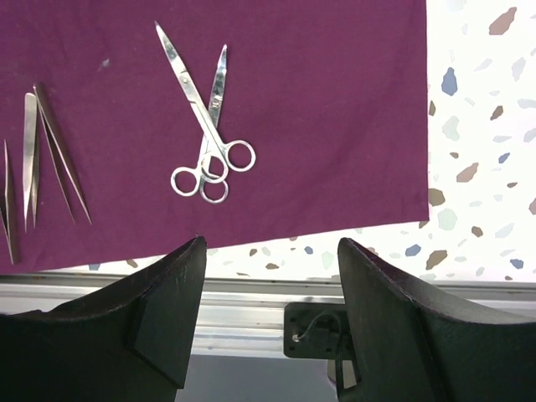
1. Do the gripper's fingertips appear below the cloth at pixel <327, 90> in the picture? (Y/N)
Y
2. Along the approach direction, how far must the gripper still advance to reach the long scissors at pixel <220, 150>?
143 millimeters
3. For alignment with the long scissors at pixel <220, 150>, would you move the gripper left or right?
left
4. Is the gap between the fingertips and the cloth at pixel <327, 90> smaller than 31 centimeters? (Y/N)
Y
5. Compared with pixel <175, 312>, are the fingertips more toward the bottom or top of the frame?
top
